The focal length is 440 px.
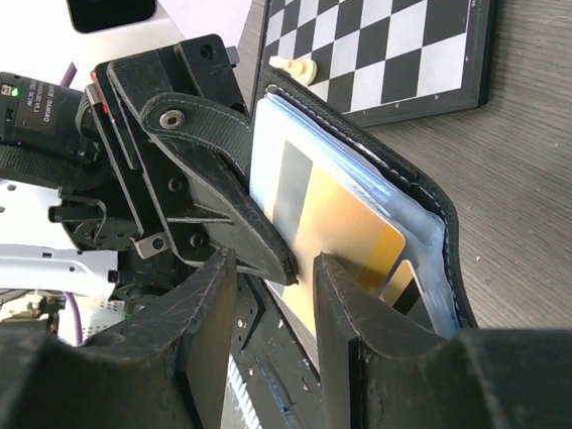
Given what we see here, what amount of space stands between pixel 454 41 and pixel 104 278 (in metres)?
0.377

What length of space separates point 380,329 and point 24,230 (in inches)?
13.03

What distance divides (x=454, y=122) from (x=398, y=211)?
8.18 inches

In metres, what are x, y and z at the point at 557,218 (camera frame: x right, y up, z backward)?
(0.145, -0.002, -0.232)

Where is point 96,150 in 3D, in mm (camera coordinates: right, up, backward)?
(-122, 41, -277)

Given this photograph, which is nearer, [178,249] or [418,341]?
[418,341]

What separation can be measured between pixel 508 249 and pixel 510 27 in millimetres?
138

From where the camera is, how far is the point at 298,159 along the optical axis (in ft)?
0.449

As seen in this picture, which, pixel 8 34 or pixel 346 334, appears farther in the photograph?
pixel 8 34

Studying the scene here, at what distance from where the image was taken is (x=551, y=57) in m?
0.244

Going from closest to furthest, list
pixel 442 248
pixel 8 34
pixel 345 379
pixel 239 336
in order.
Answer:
pixel 345 379 → pixel 442 248 → pixel 239 336 → pixel 8 34

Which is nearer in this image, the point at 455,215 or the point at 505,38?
the point at 455,215

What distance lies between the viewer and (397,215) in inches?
4.57

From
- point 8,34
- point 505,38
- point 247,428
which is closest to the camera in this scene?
point 505,38

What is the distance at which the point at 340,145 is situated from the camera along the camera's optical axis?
0.125 metres

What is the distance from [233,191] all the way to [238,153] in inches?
0.69

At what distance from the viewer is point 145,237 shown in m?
0.223

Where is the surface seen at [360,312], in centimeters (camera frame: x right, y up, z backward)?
(1.5, -2.0, -9.0)

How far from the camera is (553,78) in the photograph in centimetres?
24.2

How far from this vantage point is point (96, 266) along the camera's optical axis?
1.428 feet

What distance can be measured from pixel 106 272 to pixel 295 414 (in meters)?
0.231

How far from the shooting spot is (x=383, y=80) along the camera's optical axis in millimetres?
331

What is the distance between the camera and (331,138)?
126 mm
